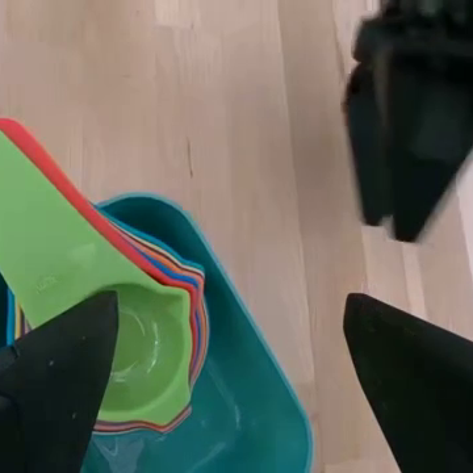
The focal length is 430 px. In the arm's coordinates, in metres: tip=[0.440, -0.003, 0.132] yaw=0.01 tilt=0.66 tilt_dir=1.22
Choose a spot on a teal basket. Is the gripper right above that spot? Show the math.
Teal basket: at (243, 432)
Going straight down, the gripper lands at: (178, 321)
Error right in the image ≈ 0.051 m
Error up in the image ≈ -0.055 m
Image right, in the arm's axes = (cos(yaw), sin(yaw)) = (cos(0.01), sin(0.01)) = (1.000, 0.010)
Image up, in the arm's axes = (-sin(yaw), cos(yaw)) = (-0.010, 1.000)
Move = error right × image right + error up × image up = 0.051 × (1.000, 0.010) + (-0.055) × (-0.010, 1.000) = (0.052, -0.054) m
New position = tip + move = (0.440, -0.003) + (0.052, -0.054) = (0.492, -0.057) m
Length of the move = √(0.052² + (-0.054)²) = 0.075 m
Lined up (within 0.02 m)? 0.075 ≥ 0.02, so no
